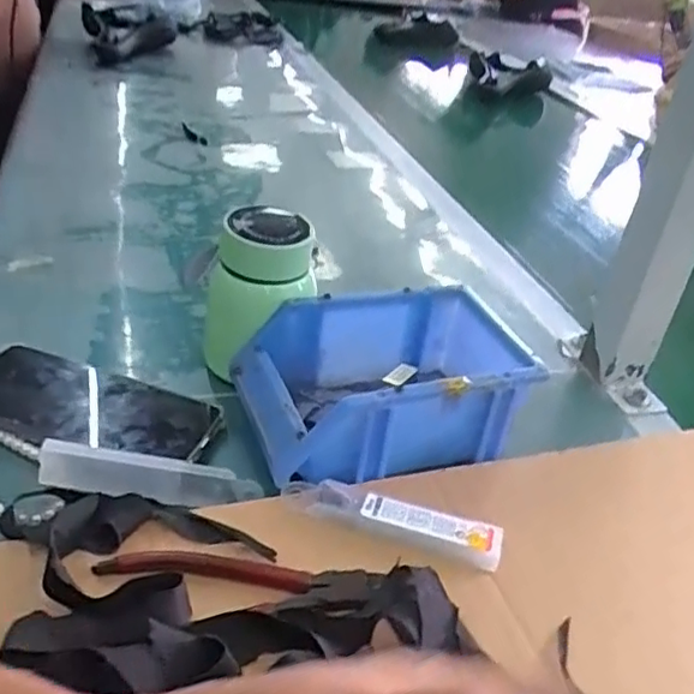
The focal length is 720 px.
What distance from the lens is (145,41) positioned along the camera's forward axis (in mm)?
1677

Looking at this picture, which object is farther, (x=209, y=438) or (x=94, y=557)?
(x=209, y=438)

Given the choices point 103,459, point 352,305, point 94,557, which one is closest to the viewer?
point 94,557

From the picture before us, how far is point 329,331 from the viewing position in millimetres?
519

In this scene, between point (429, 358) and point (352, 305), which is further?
point (429, 358)

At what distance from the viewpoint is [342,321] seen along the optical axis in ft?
1.698

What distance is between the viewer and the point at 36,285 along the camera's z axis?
2.171 ft

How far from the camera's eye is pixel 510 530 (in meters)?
0.469

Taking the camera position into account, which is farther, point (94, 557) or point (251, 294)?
point (251, 294)

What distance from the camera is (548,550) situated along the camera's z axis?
47.2 cm

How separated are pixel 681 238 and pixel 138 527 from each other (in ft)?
1.379

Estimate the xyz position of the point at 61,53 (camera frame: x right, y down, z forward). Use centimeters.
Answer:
(-54.1, -55.7, 137.1)

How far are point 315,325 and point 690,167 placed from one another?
280mm

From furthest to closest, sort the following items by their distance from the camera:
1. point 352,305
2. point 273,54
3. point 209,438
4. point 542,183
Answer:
point 542,183 > point 273,54 > point 352,305 > point 209,438

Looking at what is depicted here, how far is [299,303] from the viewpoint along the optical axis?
0.501 m

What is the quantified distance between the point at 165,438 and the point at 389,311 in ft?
0.602

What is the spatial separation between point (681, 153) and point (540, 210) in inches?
89.01

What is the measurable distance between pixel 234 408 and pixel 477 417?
0.175 m

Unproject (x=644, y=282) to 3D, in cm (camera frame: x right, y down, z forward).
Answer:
(22.4, -4.8, 54.4)

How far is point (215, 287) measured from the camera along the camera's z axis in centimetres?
55.8

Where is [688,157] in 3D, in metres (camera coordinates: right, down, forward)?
(0.231, -0.128, 0.490)

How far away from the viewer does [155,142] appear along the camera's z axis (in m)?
1.084

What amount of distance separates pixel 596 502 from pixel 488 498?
2.91 inches
